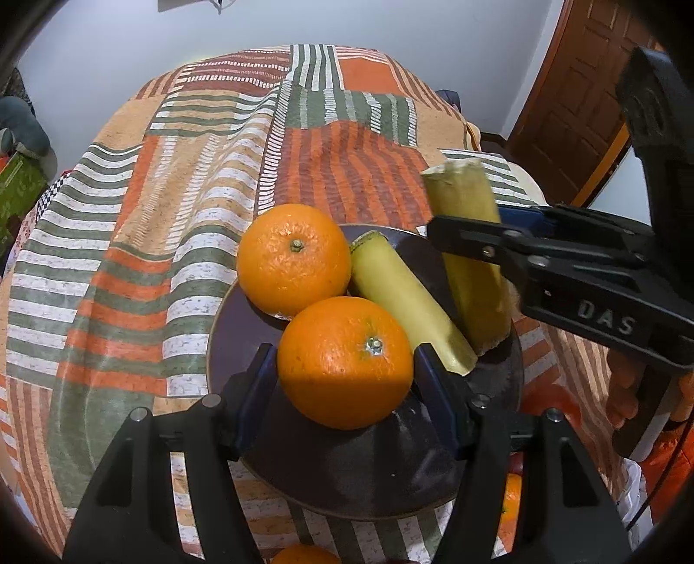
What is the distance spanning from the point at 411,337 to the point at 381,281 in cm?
3.7

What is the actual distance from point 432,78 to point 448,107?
1.16m

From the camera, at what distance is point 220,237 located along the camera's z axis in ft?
0.57

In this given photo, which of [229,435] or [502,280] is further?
[502,280]

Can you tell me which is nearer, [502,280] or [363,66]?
[502,280]

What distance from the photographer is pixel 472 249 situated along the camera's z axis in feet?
0.35

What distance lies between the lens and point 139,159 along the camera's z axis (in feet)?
0.73

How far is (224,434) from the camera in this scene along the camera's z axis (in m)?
0.06

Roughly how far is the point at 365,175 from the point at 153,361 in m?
0.24

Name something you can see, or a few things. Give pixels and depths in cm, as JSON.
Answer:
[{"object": "dark plate", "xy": [347, 477], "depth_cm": 10.8}, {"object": "striped cloth", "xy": [152, 260], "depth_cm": 17.9}]

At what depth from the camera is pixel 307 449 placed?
4.60 inches

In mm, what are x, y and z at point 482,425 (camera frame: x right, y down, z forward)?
(39, 43, 62)

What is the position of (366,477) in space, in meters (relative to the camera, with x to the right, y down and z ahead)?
(0.009, 0.102, 0.109)

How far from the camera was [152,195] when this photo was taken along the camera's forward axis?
0.630 feet

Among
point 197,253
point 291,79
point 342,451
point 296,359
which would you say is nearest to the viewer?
point 296,359

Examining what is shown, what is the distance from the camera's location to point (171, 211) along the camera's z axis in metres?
0.21

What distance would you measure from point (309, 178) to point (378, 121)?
0.17m

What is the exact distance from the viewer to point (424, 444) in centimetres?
12.5
